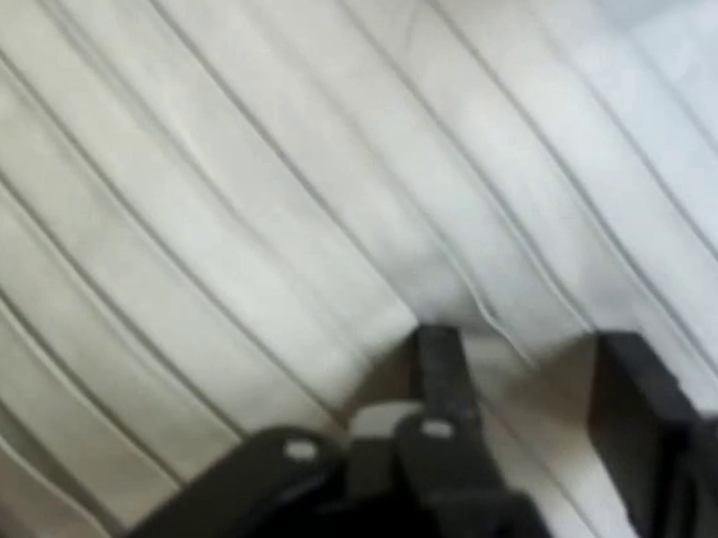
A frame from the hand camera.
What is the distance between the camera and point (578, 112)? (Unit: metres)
0.168
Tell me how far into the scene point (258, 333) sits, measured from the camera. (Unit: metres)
0.163
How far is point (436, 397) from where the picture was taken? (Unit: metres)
0.140
